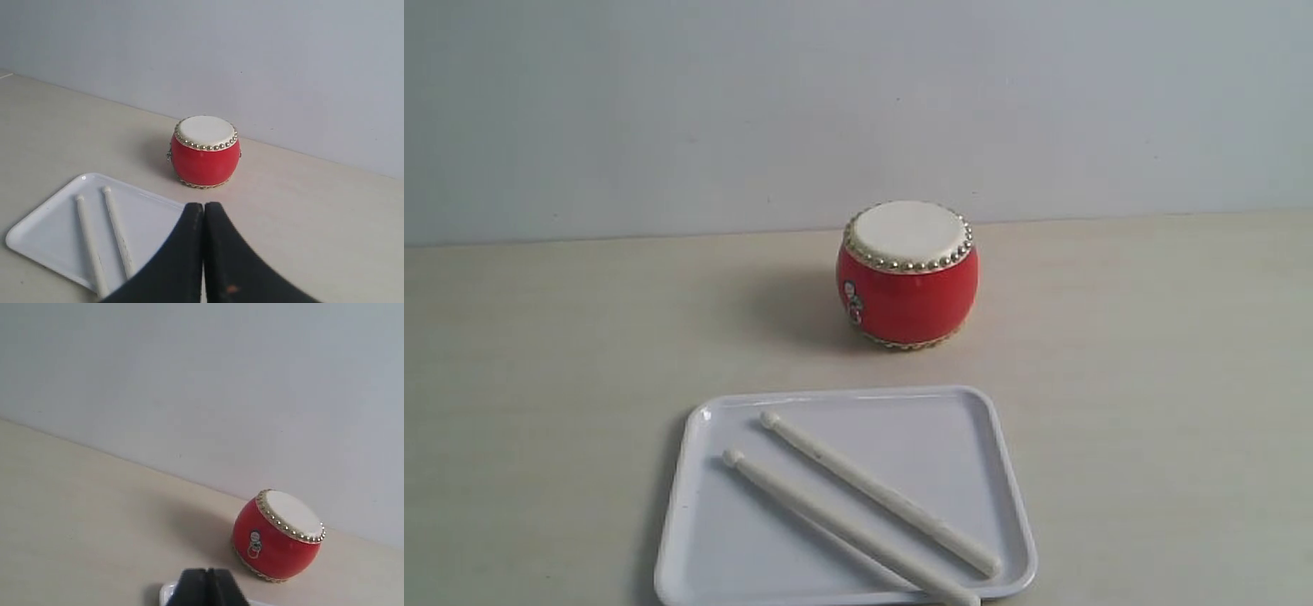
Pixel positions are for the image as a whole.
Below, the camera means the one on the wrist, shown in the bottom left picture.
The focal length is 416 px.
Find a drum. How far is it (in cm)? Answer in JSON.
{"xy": [278, 537], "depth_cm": 60.5}
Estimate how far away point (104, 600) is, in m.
0.48
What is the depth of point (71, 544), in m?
0.53
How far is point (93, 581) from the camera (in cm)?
50.0
